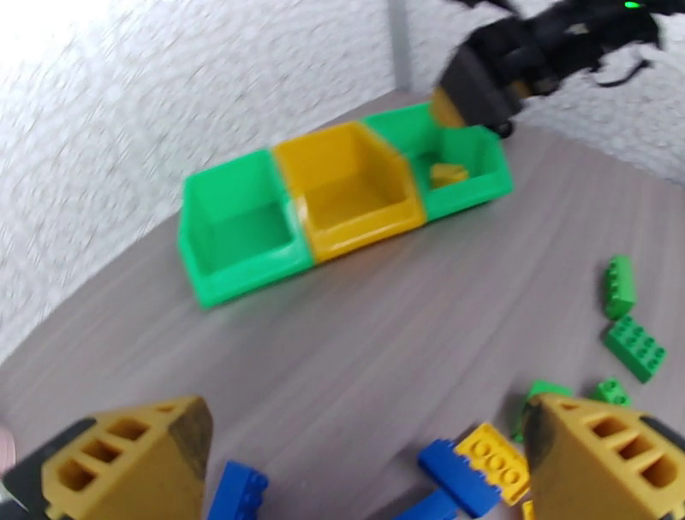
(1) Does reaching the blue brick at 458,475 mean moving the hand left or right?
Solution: right
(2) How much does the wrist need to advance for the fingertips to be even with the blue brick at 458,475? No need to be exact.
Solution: about 4 centimetres
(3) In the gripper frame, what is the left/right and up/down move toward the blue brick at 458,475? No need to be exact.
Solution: right 6 centimetres, down 13 centimetres
